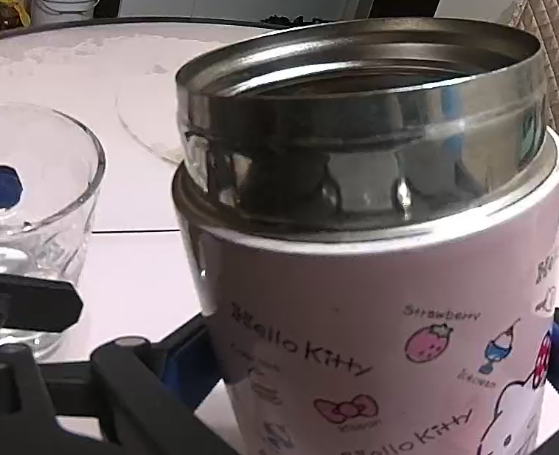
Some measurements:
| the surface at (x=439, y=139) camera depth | 7 cm |
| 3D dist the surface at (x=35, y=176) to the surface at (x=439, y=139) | 20 cm |
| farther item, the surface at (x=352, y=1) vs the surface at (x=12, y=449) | the surface at (x=352, y=1) |
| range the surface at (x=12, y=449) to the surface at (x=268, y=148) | 5 cm |
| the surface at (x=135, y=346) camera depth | 10 cm |
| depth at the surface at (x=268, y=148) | 7 cm |
